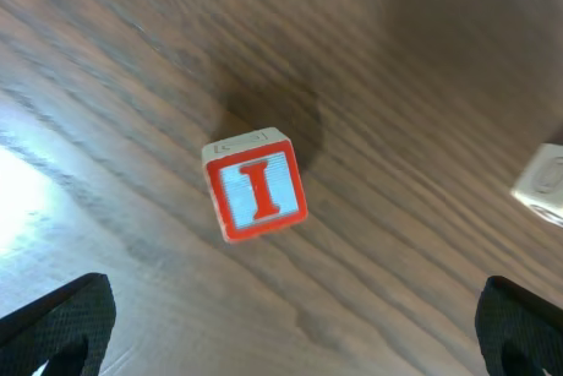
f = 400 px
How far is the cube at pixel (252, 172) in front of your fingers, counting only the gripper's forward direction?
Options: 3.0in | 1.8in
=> 1.8in
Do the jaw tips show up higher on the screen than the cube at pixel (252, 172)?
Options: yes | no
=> no
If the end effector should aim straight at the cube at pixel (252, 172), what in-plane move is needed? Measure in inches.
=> left: 0.5in, up: 0.4in
